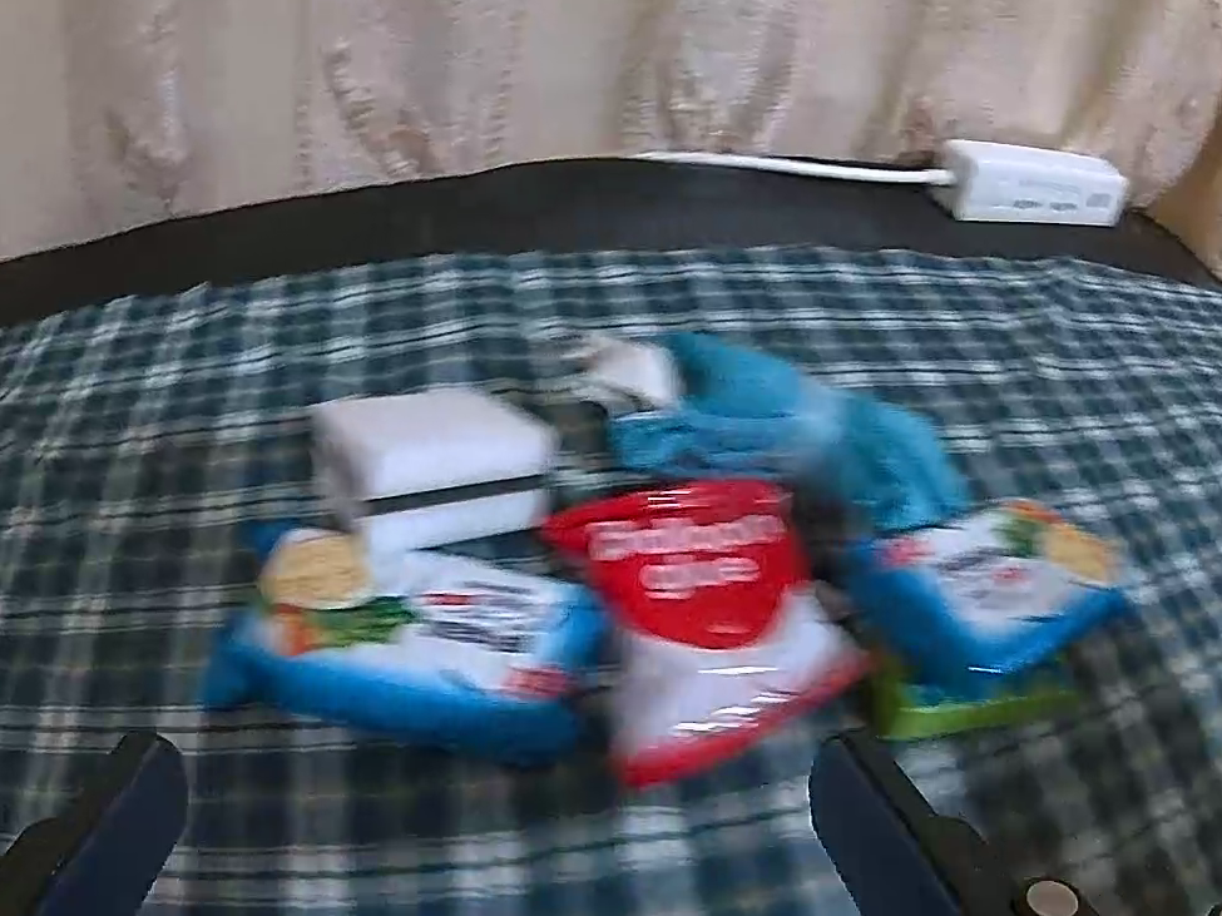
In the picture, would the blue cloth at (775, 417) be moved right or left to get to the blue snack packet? left
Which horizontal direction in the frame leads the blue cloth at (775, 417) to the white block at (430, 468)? left
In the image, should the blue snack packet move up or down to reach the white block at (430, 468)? up
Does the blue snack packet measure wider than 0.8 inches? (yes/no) yes
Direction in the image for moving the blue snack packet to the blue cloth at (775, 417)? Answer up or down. up
